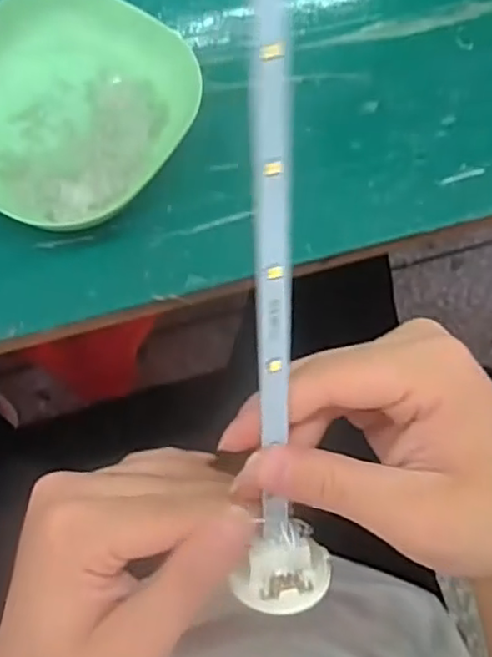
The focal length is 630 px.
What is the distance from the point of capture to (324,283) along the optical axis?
0.765 m

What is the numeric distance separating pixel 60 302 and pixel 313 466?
0.541ft

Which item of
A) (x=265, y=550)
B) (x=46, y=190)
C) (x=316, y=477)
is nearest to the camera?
(x=316, y=477)

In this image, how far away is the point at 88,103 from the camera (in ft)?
1.174

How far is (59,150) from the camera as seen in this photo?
34.9 cm

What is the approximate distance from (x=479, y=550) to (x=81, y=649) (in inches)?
5.32

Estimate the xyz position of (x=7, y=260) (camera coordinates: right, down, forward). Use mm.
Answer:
(-129, -37, 328)

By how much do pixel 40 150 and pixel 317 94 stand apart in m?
0.166

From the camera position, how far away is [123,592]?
0.752ft

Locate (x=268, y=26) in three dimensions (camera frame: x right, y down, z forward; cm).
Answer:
(0.6, -8.4, 17.1)

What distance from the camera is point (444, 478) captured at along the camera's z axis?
0.222 m

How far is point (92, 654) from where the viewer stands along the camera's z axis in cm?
21.6

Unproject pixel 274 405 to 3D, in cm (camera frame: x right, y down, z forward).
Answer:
(0.9, 2.5, 22.3)

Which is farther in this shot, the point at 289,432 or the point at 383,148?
the point at 383,148

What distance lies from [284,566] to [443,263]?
102.6 centimetres

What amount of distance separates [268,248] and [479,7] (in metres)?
0.300

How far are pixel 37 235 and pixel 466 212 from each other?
0.769 ft

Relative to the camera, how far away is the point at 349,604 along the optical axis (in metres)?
0.405

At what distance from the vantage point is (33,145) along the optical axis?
0.350m

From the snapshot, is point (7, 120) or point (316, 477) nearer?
point (316, 477)

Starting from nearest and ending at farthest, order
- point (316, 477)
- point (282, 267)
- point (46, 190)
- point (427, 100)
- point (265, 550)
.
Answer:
point (282, 267) → point (316, 477) → point (265, 550) → point (46, 190) → point (427, 100)

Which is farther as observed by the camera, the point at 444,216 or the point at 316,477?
the point at 444,216

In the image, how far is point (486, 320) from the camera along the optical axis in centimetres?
115.7
